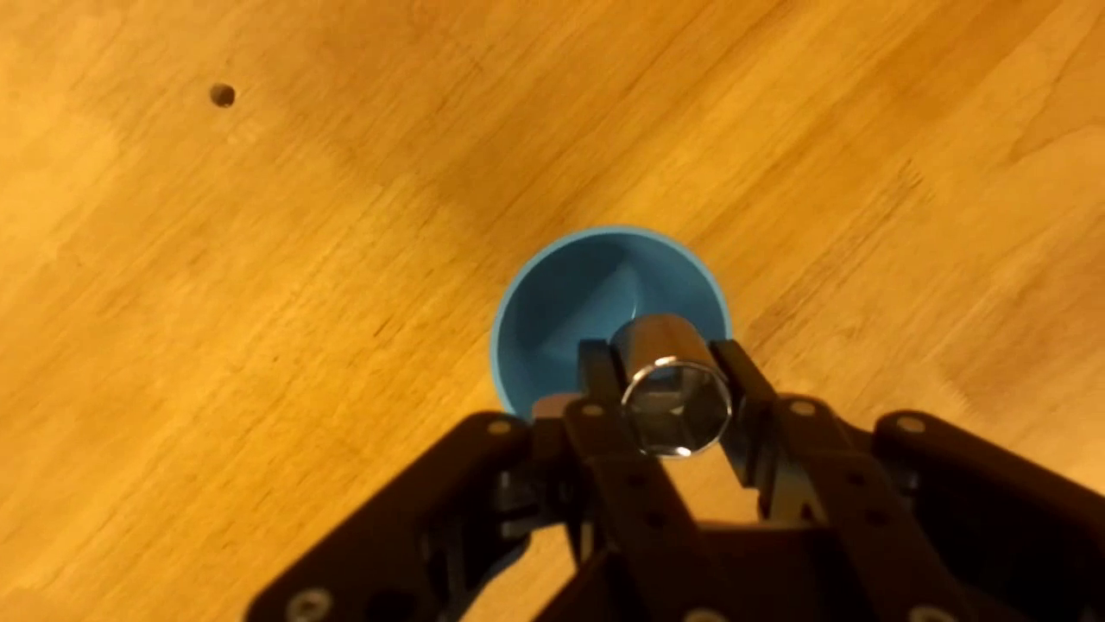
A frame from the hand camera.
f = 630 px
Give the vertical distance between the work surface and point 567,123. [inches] 0.0 in
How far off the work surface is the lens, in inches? 10.8 in
